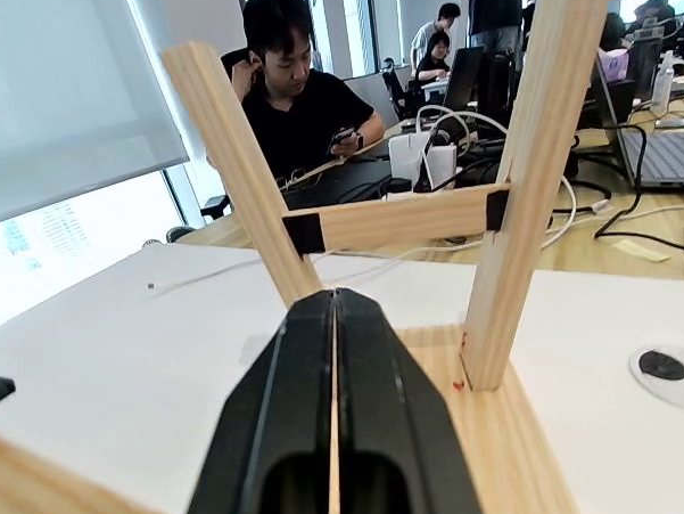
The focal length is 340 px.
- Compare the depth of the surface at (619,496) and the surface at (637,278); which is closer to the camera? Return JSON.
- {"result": "surface at (619,496)"}
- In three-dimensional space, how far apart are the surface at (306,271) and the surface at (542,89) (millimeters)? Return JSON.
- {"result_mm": 140}
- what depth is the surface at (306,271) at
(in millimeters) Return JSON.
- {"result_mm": 203}
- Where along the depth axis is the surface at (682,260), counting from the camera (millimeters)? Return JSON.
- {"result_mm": 356}
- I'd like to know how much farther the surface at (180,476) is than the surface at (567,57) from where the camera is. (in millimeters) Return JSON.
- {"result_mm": 85}
